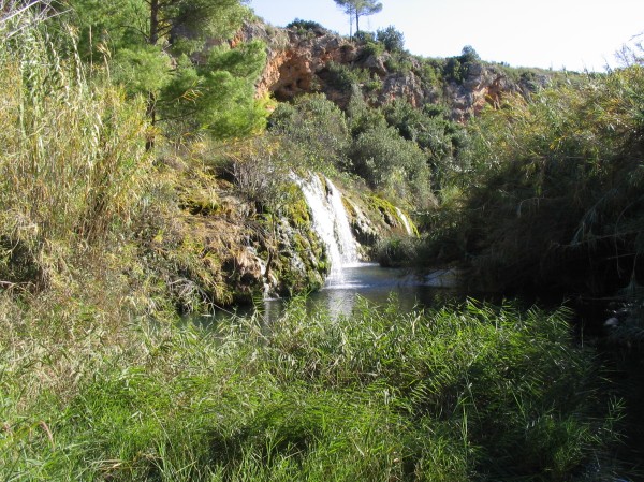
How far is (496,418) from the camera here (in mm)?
5125

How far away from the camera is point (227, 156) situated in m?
13.0

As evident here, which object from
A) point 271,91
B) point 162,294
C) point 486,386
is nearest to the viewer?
point 486,386

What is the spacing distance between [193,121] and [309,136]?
501 inches

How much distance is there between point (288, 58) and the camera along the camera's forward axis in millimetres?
32375

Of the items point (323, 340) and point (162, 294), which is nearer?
point (323, 340)

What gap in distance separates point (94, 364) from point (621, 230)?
18.2ft

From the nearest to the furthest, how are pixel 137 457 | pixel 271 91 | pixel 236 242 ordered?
pixel 137 457
pixel 236 242
pixel 271 91

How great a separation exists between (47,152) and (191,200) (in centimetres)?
600

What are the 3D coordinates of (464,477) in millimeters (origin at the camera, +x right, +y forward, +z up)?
(932, 4285, -1548)

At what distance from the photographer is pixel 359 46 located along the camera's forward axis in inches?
1494

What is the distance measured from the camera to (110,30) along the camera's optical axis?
1123 cm

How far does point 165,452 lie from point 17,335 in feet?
5.89

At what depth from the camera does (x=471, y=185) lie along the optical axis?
34.4 feet

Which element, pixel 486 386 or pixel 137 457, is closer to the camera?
pixel 137 457

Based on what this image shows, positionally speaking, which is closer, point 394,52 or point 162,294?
point 162,294

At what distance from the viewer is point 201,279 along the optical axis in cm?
991

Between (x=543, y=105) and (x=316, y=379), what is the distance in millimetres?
5938

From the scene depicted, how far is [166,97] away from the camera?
37.9ft

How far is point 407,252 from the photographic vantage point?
12906 mm

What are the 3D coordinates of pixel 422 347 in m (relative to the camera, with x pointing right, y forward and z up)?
(0.93, 6.06, -0.98)

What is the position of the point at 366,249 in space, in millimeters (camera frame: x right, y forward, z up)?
(1263, 18531, -243)

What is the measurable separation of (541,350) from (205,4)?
9906mm
